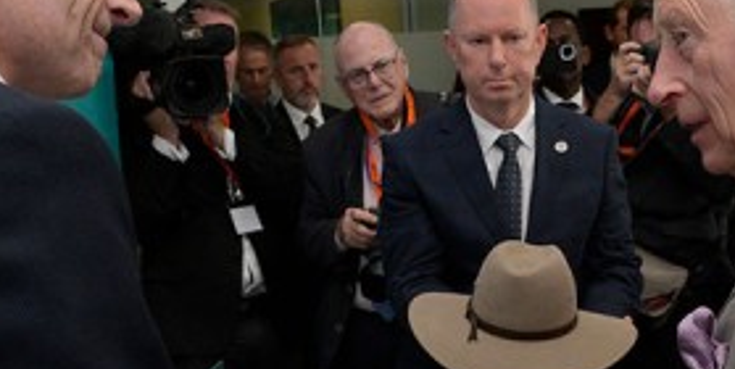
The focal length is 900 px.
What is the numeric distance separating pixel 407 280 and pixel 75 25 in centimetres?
118

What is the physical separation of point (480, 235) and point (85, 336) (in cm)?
132

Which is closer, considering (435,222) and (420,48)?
(435,222)

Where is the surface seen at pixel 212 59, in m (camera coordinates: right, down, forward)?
(-0.36, -0.29, 2.12)

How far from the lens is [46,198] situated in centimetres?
59

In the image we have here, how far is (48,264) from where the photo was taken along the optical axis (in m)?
0.59

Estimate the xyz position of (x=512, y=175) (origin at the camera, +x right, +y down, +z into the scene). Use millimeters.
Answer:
(317, -20, 1929)

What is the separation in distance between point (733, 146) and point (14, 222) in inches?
29.8

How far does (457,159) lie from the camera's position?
1.90 meters

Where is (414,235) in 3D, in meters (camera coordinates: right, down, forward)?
(0.10, 0.11, 1.90)

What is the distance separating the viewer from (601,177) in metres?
1.92

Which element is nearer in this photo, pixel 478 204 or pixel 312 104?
pixel 478 204

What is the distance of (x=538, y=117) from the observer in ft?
6.46

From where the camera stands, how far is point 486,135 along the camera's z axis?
1.94m

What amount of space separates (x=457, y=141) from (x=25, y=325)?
4.65 feet

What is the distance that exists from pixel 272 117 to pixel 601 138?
1.22m

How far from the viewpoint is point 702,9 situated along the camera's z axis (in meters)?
0.95

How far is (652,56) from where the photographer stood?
2.49 meters

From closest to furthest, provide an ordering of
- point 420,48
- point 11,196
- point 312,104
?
point 11,196, point 312,104, point 420,48

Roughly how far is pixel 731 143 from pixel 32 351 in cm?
76

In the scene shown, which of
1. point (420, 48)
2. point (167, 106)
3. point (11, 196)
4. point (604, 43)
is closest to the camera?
point (11, 196)

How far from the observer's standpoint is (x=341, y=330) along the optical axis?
7.91ft

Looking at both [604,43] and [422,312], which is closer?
[422,312]
